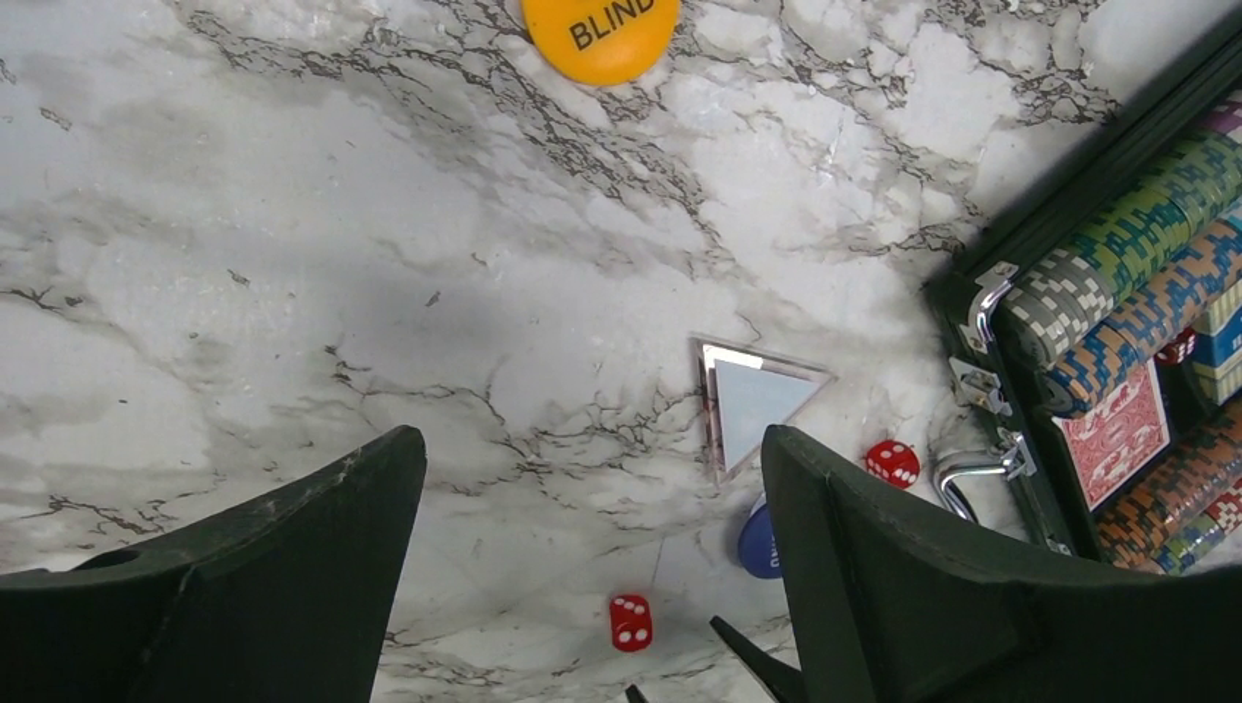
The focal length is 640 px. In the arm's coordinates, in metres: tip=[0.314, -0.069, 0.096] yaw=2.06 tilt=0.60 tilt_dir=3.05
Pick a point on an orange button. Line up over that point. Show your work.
Orange button: pixel (601, 37)
Where the gripper would land: (519, 330)
Gap right in the picture ~ 0.029 m
Gap up in the picture ~ 0.092 m
Picture right, in the arm's axes = (cos(yaw), sin(yaw)) = (cos(2.06), sin(2.06)) = (-0.470, 0.883)
Picture up, in the arm's axes = (-sin(yaw), cos(yaw)) = (-0.883, -0.470)
Move = gap right * picture right + gap up * picture up = 0.029 * (-0.470, 0.883) + 0.092 * (-0.883, -0.470) = (-0.095, -0.018) m
Target = tip + move = (0.314, -0.069) + (-0.095, -0.018) = (0.219, -0.087) m
Length of the move = sqrt((-0.095)**2 + (-0.018)**2) = 0.097 m
Lined up before moving (within 0.02 m)? 0.097 >= 0.02, so no
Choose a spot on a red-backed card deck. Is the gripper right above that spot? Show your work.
Red-backed card deck: pixel (1119, 435)
Where the gripper would land: (519, 330)
Gap right in the picture ~ 0.308 m
Gap up in the picture ~ -0.088 m
Picture right, in the arm's axes = (cos(yaw), sin(yaw)) = (cos(2.06), sin(2.06)) = (-0.470, 0.883)
Picture up, in the arm's axes = (-sin(yaw), cos(yaw)) = (-0.883, -0.470)
Move = gap right * picture right + gap up * picture up = 0.308 * (-0.470, 0.883) + (-0.088) * (-0.883, -0.470) = (-0.067, 0.313) m
Target = tip + move = (0.314, -0.069) + (-0.067, 0.313) = (0.247, 0.244) m
Length of the move = sqrt((-0.067)**2 + 0.313**2) = 0.320 m
Lined up (within 0.02 m)? 0.320 >= 0.02, so no
